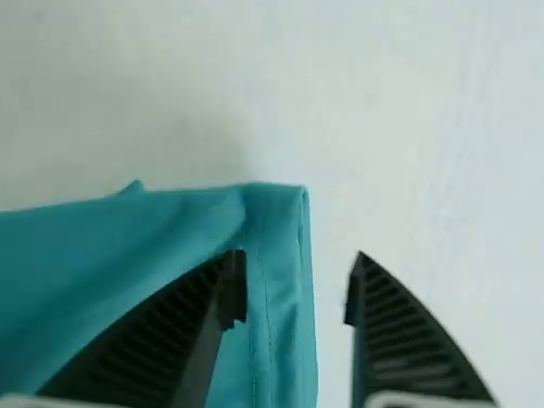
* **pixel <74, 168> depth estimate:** 20.0 cm.
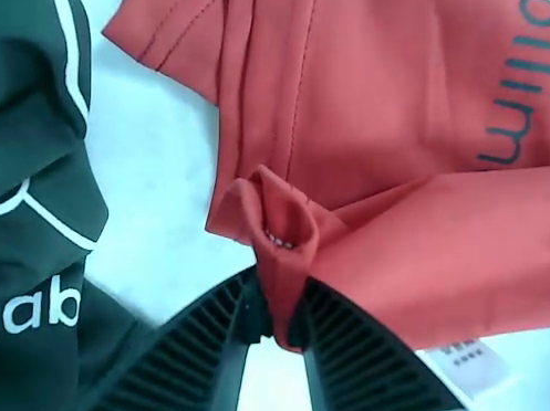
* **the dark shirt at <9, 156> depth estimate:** 14.9 cm.
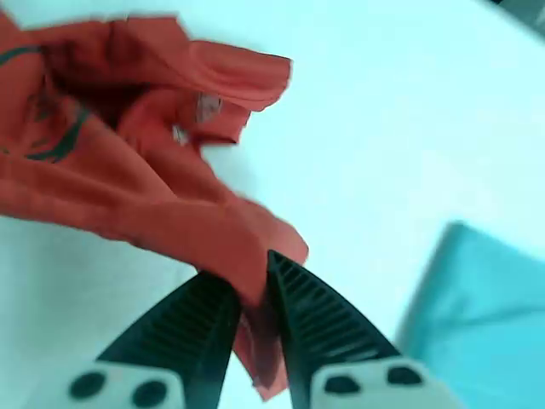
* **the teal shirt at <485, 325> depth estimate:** 27.2 cm.
